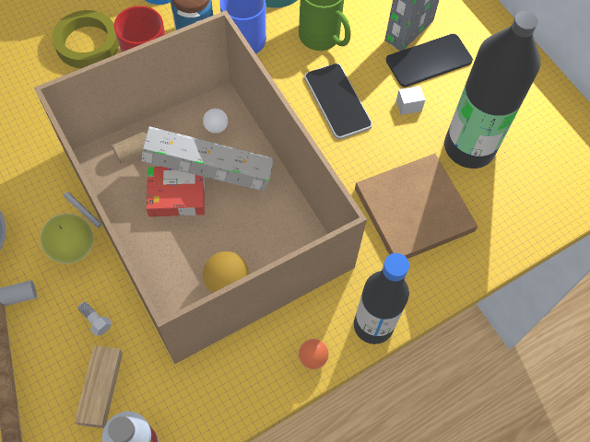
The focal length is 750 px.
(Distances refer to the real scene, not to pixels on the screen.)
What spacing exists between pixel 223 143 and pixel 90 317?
34.9 cm

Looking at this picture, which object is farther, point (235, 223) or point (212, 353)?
point (235, 223)

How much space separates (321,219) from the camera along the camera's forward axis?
116.3 centimetres

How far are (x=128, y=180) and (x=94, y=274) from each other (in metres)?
0.16

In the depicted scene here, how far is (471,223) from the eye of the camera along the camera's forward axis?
3.802 feet

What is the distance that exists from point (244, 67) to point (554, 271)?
0.89 metres

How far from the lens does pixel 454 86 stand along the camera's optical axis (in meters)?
1.30

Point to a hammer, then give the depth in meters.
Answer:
(0, 346), 1.054 meters

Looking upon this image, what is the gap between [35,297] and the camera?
3.611 feet

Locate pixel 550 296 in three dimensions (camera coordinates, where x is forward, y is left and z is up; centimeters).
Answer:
(172.1, -59.2, -17.4)

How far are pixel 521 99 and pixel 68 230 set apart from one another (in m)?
0.67

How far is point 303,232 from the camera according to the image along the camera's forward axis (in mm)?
1166

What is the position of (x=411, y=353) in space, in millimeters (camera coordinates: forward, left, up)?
(2050, -319, -362)

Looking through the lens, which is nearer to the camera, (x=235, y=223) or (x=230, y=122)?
(x=235, y=223)

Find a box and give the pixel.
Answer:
(415, 207)

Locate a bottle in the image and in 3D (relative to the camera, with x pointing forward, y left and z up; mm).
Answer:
(128, 429), at (914, 199, -250)

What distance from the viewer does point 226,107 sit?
1.26 meters

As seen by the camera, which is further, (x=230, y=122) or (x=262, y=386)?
(x=230, y=122)

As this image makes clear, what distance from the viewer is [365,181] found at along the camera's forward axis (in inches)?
46.69

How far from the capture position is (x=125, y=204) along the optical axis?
46.40 inches
